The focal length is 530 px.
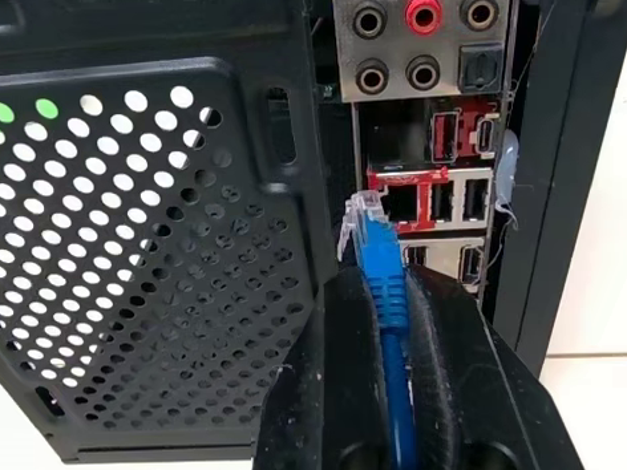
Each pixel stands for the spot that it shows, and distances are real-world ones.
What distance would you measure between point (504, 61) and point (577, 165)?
1.37 inches

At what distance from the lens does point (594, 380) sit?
22.0cm

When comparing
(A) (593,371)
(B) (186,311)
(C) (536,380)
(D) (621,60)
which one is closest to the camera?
(C) (536,380)

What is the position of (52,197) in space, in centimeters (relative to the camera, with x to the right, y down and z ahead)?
(-6.7, -1.0, 13.6)

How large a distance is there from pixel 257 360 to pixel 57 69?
10.6 cm

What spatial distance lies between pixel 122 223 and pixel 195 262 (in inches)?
0.88

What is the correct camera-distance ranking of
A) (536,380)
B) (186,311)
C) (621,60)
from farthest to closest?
(186,311) > (621,60) > (536,380)

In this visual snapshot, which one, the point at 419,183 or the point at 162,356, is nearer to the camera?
the point at 419,183

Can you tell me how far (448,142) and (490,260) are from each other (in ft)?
0.138

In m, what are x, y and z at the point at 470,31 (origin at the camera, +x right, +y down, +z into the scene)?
(0.033, -0.043, 0.109)

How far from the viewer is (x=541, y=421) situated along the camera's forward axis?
0.201ft

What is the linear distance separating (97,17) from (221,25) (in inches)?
0.98

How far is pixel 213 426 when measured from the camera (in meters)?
0.202

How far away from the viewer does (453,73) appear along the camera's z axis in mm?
115

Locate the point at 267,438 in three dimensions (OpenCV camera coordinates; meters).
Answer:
(-0.005, 0.024, 0.061)

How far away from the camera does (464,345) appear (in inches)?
2.71

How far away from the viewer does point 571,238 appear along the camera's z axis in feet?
0.470

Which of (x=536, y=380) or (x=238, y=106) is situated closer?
(x=536, y=380)

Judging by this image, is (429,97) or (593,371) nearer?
(429,97)

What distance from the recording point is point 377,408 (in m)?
0.062

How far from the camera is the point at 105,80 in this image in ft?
0.375

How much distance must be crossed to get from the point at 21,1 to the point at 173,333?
103 mm

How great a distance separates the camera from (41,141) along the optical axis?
0.125m
